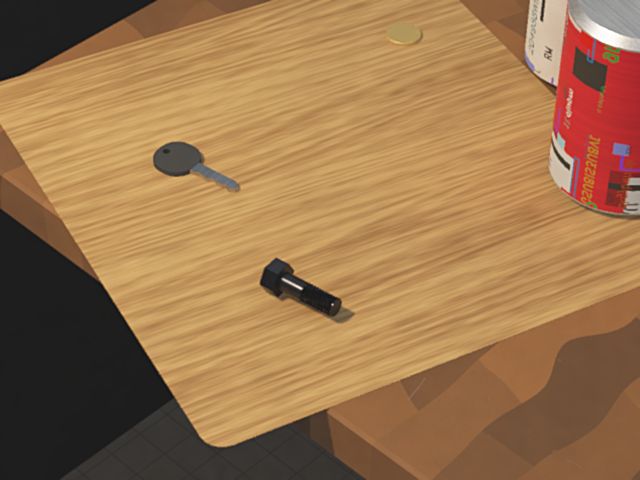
> The spot at pixel (623, 108) nearer to the lens than the coin at pixel (403, 34)?
Yes.
> Check whether the distance from the camera to the key at pixel (187, 164) is below 55 cm.
No.
> How far apart, point to point, are the key at pixel (187, 164) and the coin at pixel (403, 34)? Reply in plain English.
The key at pixel (187, 164) and the coin at pixel (403, 34) are 16.4 cm apart.
> Estimate the distance from the camera to the bolt at pixel (297, 287). Reply in plain English.
Along the camera's viewing axis, the bolt at pixel (297, 287) is 88.4 cm out.
> Range to the spot at pixel (497, 438)? Reply in plain English.
The distance from the camera to the spot at pixel (497, 438) is 83.1 cm.
